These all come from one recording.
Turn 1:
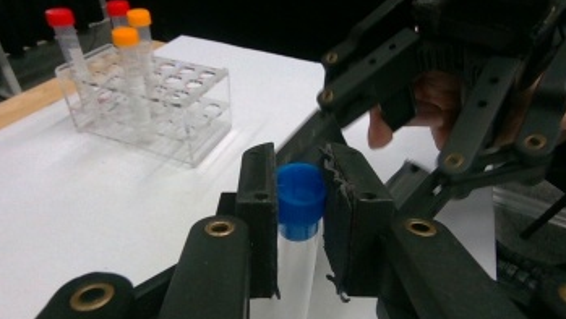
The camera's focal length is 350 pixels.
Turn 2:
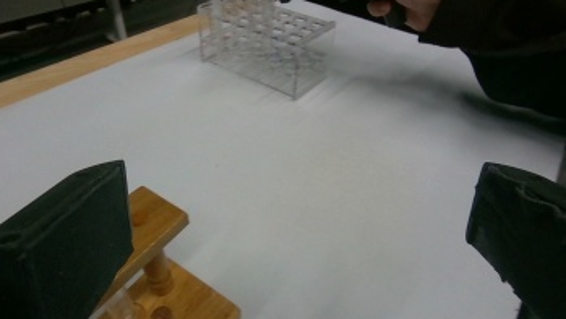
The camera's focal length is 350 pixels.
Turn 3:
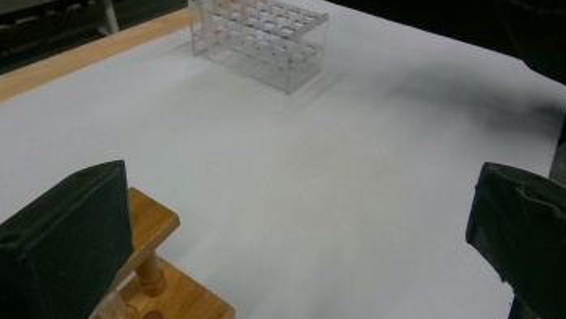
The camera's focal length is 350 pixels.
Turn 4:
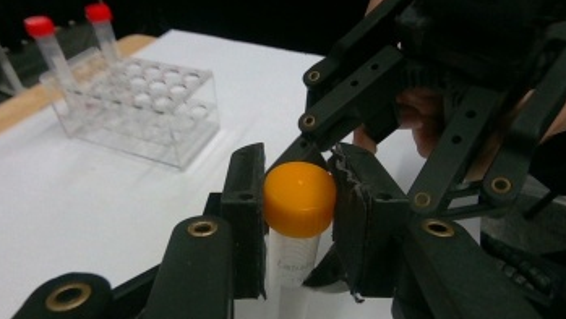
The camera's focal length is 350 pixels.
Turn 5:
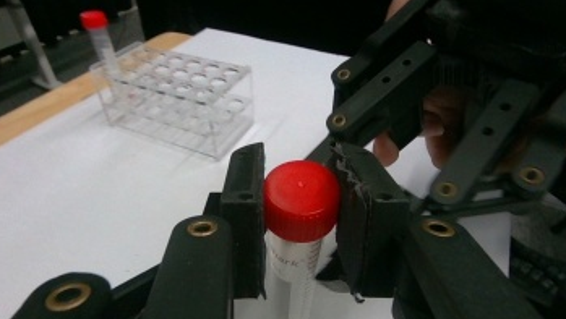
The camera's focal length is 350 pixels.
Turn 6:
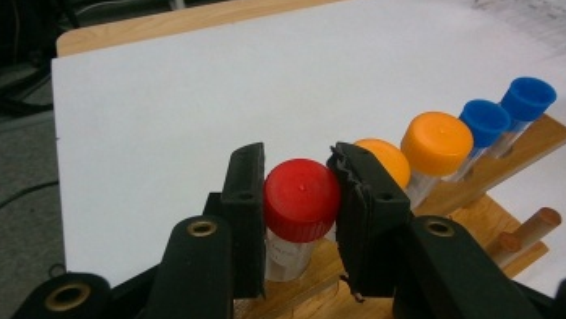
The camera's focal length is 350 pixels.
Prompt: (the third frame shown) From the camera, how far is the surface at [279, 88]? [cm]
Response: 42.6

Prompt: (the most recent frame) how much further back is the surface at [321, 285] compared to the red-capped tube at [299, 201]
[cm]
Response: 3.6

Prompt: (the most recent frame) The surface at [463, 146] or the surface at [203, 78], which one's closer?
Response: surface at [463, 146]

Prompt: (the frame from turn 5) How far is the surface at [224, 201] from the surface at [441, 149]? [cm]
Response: 14.9

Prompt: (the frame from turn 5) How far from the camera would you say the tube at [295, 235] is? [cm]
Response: 9.0

